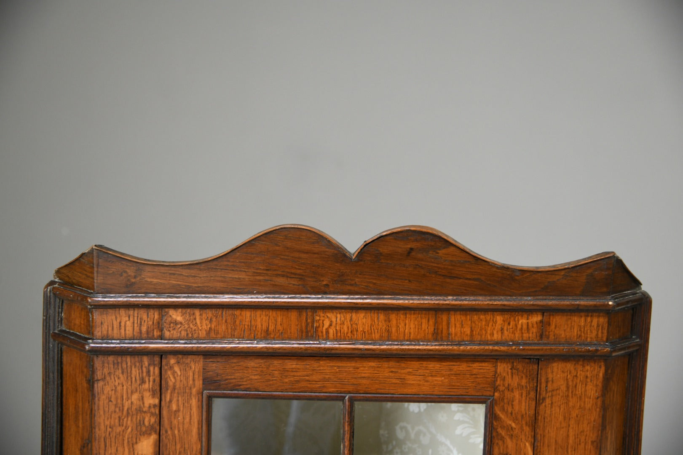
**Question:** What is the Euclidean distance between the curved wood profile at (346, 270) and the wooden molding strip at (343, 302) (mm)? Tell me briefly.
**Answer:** That's roughly 36 mm.

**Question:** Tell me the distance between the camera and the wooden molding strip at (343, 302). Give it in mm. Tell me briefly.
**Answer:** 1165 mm.

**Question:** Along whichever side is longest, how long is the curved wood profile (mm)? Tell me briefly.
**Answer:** Around 641 mm, longest side.

